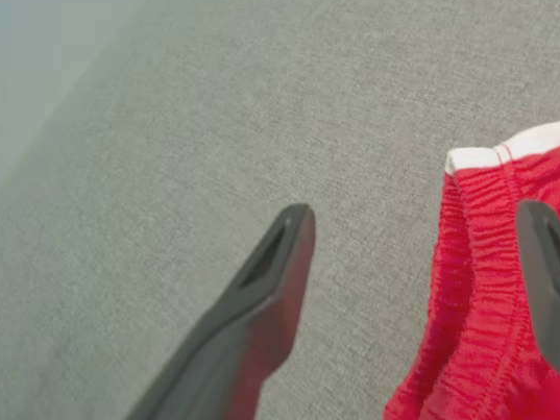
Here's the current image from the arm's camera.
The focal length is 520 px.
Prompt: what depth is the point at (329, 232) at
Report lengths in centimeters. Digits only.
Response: 24.5

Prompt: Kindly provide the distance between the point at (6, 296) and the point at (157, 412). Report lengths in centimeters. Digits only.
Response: 37.3

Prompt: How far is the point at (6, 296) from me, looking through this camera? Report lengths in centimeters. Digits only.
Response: 40.2

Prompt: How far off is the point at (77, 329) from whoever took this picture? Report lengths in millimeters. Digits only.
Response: 334

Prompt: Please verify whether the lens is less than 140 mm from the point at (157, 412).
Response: Yes.

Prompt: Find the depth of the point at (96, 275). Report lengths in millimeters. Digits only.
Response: 346

